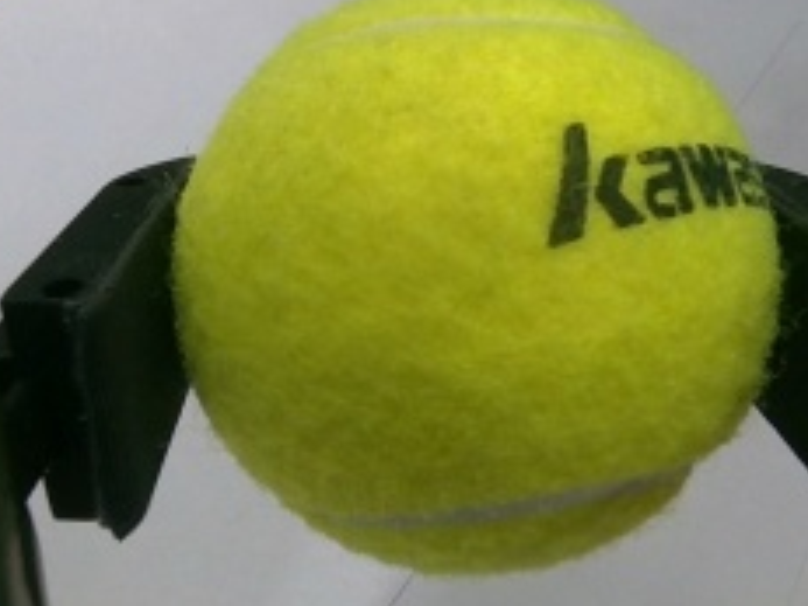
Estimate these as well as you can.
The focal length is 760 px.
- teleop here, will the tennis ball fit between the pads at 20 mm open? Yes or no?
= no
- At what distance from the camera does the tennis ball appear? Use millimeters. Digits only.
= 68
